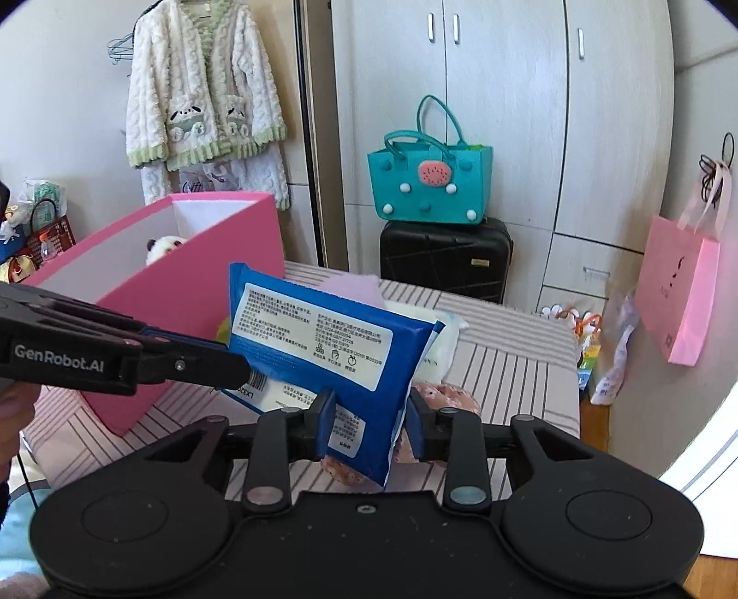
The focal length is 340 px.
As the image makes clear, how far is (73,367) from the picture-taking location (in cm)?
7.8

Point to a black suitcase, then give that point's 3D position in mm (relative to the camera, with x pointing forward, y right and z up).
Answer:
[445,260], at (861, 206, 155)

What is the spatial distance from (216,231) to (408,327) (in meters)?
0.24

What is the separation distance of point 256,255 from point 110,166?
140.8 centimetres

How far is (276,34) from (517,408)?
1380 mm

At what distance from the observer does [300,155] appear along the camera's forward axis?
1201mm

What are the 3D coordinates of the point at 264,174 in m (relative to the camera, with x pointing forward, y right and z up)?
(1.206, -0.388, 0.564)

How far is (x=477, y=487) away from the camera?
2.31 inches

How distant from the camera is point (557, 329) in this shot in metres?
0.32

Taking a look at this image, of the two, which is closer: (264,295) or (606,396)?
(264,295)

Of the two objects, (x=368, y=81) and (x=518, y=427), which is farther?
(x=368, y=81)

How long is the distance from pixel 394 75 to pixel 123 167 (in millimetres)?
1241

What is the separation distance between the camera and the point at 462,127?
0.84m

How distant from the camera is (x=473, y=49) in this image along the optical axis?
690 millimetres

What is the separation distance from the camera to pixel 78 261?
1.007ft

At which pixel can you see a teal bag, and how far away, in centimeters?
(428, 189), 82.1 centimeters

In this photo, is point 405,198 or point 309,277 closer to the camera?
point 309,277

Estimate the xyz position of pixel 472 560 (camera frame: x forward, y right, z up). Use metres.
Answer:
(0.040, 0.016, -0.036)

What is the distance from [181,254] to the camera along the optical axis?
0.851 feet

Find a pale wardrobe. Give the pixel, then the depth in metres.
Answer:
[507, 115], 0.768 metres
